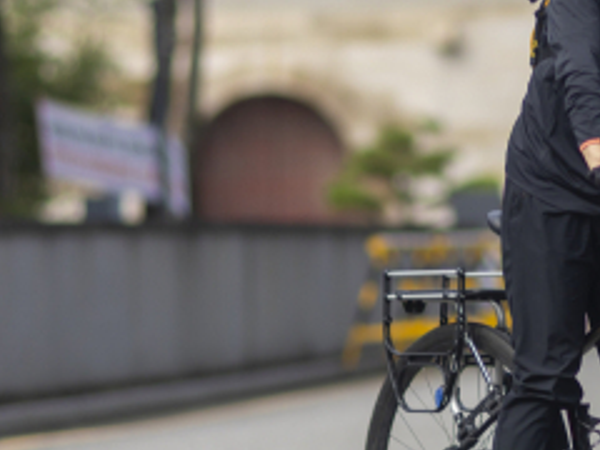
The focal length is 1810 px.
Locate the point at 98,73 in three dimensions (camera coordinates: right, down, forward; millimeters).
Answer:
(-3281, -2482, 29972)

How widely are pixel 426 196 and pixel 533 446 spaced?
30619 millimetres

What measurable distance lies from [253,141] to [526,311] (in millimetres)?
34208

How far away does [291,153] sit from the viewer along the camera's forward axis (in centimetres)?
3792

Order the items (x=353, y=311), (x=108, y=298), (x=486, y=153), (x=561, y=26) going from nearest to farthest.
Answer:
(x=561, y=26) < (x=108, y=298) < (x=353, y=311) < (x=486, y=153)

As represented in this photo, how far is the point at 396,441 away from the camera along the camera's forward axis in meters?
4.49

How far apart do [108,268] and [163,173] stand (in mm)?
4365

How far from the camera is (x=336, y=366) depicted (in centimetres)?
1607

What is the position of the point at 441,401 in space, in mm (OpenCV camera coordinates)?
(342, 427, 4384)

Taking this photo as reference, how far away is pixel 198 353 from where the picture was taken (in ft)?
48.7

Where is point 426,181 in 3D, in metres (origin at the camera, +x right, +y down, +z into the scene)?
(2.51, -0.87, 36.05)

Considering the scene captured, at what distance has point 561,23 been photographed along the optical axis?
3.78m

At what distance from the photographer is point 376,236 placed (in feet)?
60.2

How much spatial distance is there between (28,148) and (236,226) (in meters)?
10.0

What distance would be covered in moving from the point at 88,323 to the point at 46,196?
1037 cm

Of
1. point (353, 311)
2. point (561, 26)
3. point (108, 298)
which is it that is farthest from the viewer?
point (353, 311)

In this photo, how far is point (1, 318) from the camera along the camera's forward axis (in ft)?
39.8

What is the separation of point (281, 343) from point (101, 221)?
316 cm

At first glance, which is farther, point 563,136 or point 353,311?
point 353,311

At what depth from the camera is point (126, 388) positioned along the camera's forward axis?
44.7 feet

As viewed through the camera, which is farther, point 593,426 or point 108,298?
point 108,298

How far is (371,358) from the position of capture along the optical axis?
686 inches
